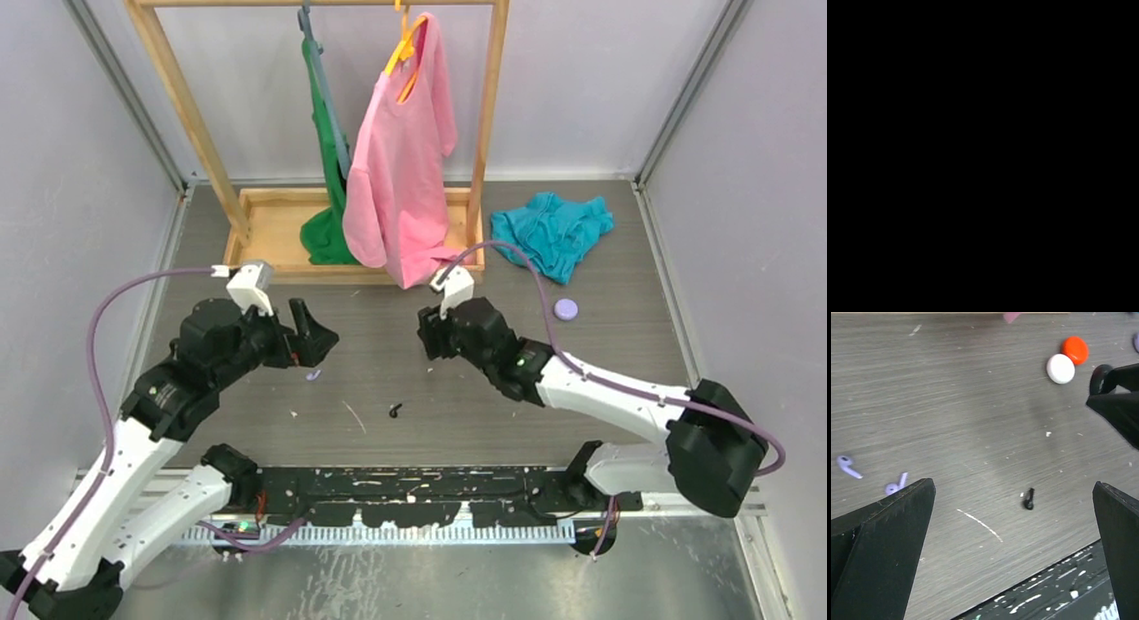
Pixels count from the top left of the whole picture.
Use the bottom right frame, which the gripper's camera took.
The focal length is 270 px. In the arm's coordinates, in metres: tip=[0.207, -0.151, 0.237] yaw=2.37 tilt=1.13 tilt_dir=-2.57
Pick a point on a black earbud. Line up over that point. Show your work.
Black earbud: pixel (1028, 499)
Where the gripper would land: (937, 497)
Gap right in the picture: about 0.132 m
Gap up in the picture: about 0.001 m
Picture right, in the arm's axes = (cos(yaw), sin(yaw)) = (cos(2.37), sin(2.37)) = (-0.717, 0.697)
Picture up, in the arm's axes = (-sin(yaw), cos(yaw)) = (-0.697, -0.717)
Move = gap right * picture right + gap up * picture up = 0.132 * (-0.717, 0.697) + 0.001 * (-0.697, -0.717) = (-0.095, 0.091) m
Goal = tip + move = (0.207, -0.151) + (-0.095, 0.091) = (0.112, -0.060) m
Distance to move = sqrt((-0.095)^2 + 0.091^2) = 0.132 m
Lined up before moving (within 0.02 m)? 0.132 >= 0.02, so no
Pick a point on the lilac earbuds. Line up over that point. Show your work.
Lilac earbuds: pixel (848, 466)
Where the gripper would land: (937, 497)
Gap right in the picture: about -0.102 m
Gap up in the picture: about 0.032 m
Picture right, in the arm's axes = (cos(yaw), sin(yaw)) = (cos(2.37), sin(2.37)) = (-0.717, 0.697)
Picture up, in the arm's axes = (-sin(yaw), cos(yaw)) = (-0.697, -0.717)
Move = gap right * picture right + gap up * picture up = -0.102 * (-0.717, 0.697) + 0.032 * (-0.697, -0.717) = (0.051, -0.094) m
Goal = tip + move = (0.207, -0.151) + (0.051, -0.094) = (0.258, -0.245) m
Distance to move = sqrt(0.051^2 + (-0.094)^2) = 0.107 m
Lined up before moving (within 0.02 m)? 0.107 >= 0.02, so no
